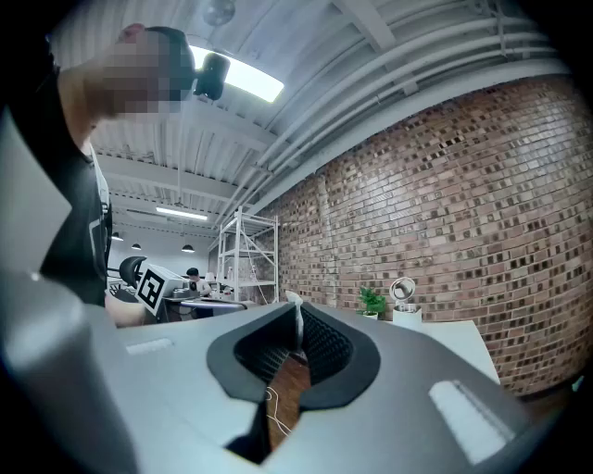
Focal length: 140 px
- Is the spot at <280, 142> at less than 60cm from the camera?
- no
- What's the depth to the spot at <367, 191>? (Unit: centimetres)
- 113cm
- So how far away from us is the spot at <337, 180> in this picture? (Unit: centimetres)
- 140cm
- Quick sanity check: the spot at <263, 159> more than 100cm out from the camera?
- yes
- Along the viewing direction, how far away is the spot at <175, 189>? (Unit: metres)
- 2.33m
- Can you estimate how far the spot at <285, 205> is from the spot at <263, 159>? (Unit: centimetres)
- 74cm
